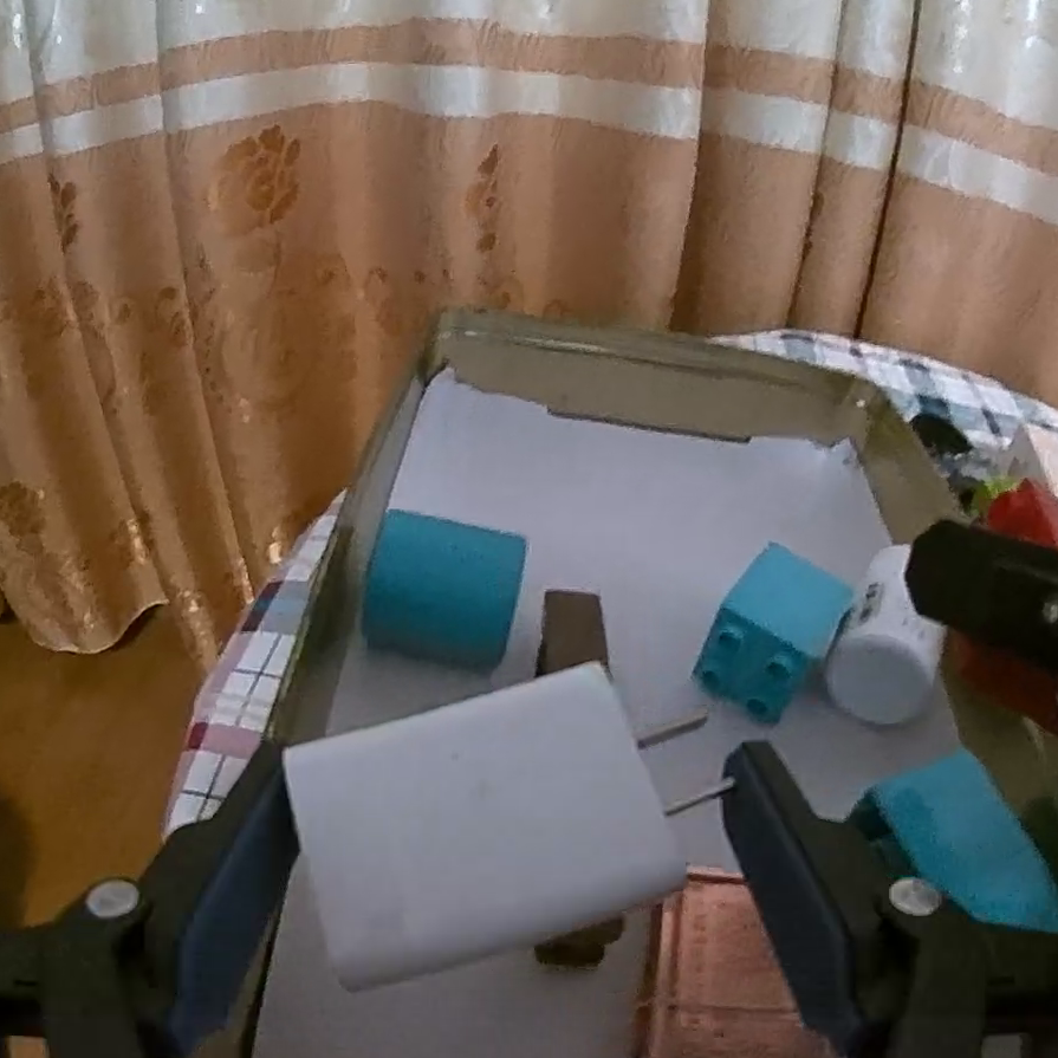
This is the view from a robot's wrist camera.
(1) If the white plug-in charger is towed to the left on screen, is it being pulled toward the teal square brick at (x=771, y=621)?
Solution: no
(2) Putting the white plug-in charger and the teal square brick at (x=771, y=621) in a lunchbox without changing their sideways order in the image, on which side does the white plug-in charger end up: right or left?
Solution: left
(3) In OpenGL-style texture coordinates with v = 0 at the bottom of the image, which has the smaller v, the small dark block at (x=576, y=635) or the white plug-in charger?
Solution: the white plug-in charger
(4) If someone blew on the copper-coloured flat case at (x=731, y=1025) from the side facing away from the middle of the photo, which way would it drift in the image, left or right?
Solution: left
(5) If the white plug-in charger and the teal cylinder at (x=446, y=588) swapped places, would the white plug-in charger look smaller to the camera afterward?
Solution: yes
(6) In a left-to-right scan of the image, is the shallow metal tray at (x=344, y=526) met before or after the midpoint?
Solution: before
